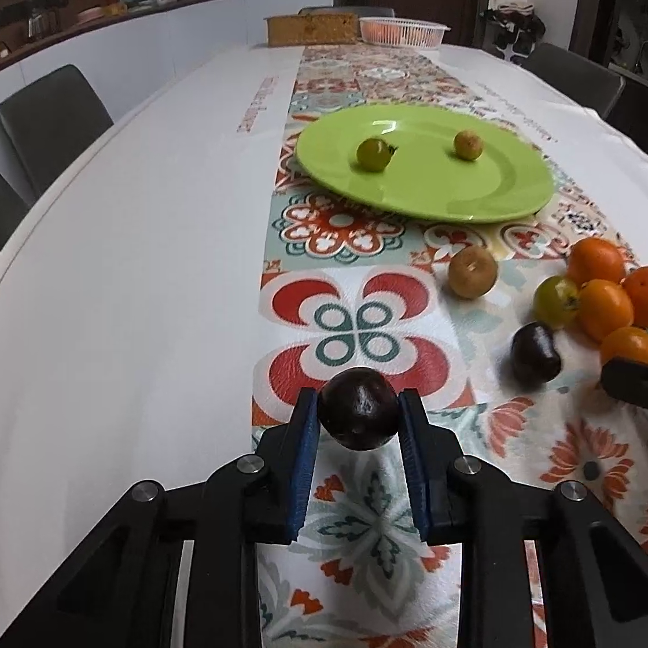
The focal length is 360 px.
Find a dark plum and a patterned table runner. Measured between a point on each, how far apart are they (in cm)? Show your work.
Dark plum: at (359, 409), depth ≈ 10.7 cm
Patterned table runner: at (362, 332), depth ≈ 17.5 cm
Offset across the image ≈ 1.9 cm
Depth offset = 17.5 - 10.7 = 6.8 cm
Total distance = sqrt(offset across the image^2 + depth offset^2) = sqrt(1.9^2 + 6.8^2) = 7.1 cm
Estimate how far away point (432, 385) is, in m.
0.157
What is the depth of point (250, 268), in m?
0.203
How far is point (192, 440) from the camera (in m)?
0.135
